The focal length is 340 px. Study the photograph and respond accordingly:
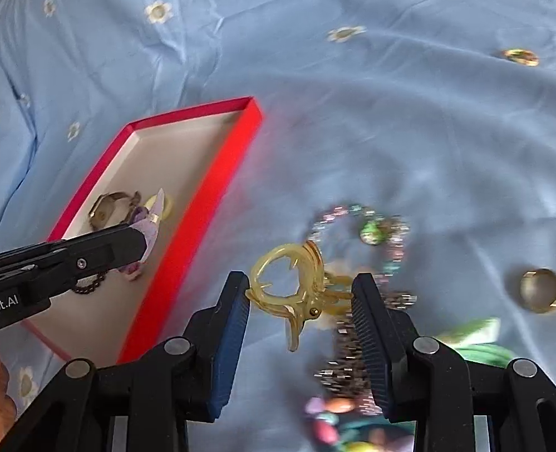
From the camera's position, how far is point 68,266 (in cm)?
14.0

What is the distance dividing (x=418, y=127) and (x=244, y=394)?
20.8 centimetres

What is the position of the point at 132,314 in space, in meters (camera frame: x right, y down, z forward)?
(-0.115, 0.072, 0.249)

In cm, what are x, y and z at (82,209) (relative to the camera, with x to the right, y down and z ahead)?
(-24.0, -1.5, 37.1)

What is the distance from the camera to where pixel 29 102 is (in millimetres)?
692

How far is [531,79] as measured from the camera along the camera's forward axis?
0.184 meters

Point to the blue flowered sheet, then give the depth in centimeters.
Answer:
[402,33], 30.3 centimeters

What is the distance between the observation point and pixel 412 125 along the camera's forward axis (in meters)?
0.227

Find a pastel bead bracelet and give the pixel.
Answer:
(358, 229)

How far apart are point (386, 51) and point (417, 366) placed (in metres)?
0.304

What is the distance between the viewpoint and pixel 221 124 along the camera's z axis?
1.172ft

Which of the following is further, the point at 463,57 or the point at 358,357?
the point at 463,57

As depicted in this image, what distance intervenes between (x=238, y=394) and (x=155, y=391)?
11.9 cm

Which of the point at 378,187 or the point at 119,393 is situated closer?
the point at 119,393

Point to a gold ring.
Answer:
[540, 289]

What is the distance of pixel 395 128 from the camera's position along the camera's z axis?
234 millimetres

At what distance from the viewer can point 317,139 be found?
0.273m

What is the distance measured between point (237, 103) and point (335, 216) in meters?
0.180

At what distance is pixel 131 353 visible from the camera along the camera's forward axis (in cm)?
20.1

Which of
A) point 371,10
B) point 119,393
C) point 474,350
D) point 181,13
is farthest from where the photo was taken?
point 181,13
